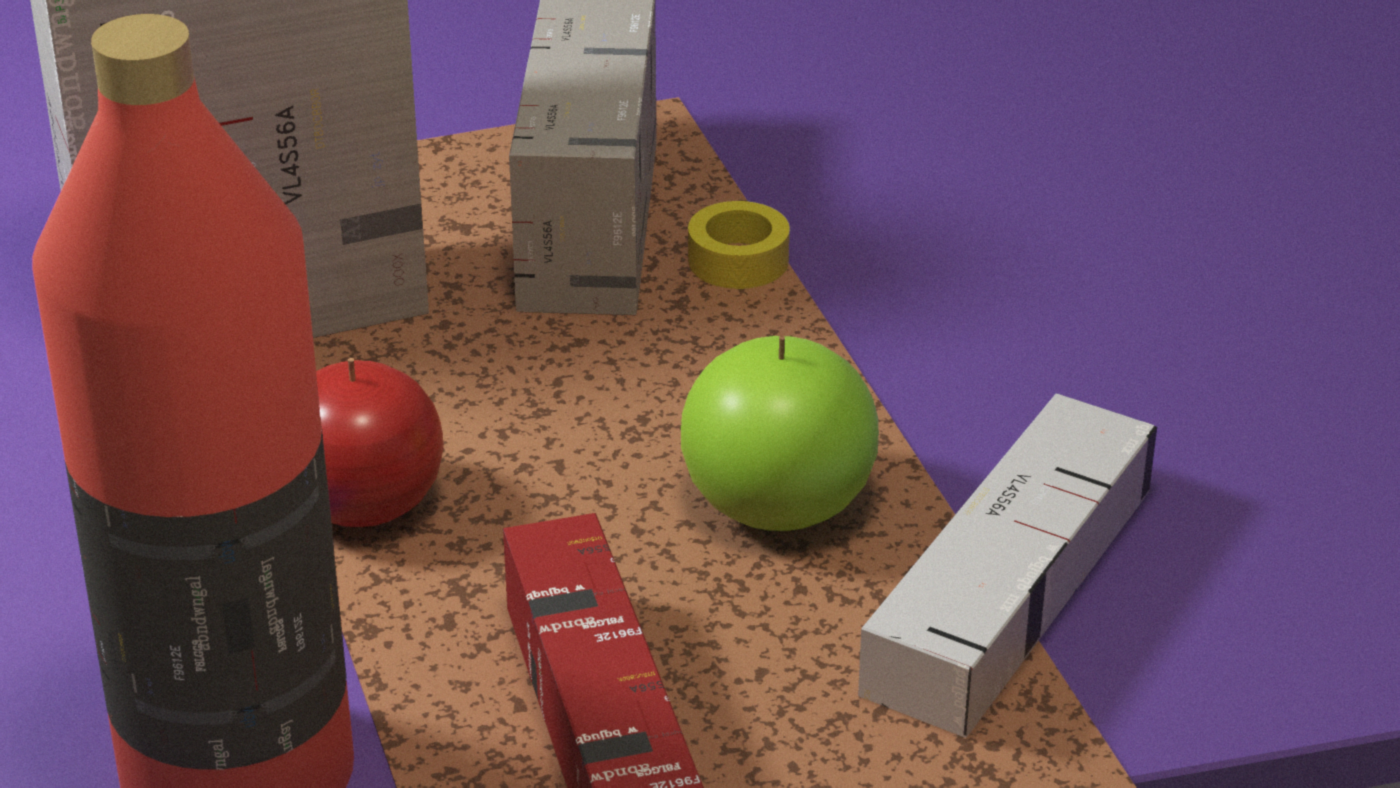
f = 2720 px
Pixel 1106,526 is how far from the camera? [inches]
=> approx. 44.1in
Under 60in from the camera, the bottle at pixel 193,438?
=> yes
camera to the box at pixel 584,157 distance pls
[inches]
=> approx. 48.1in
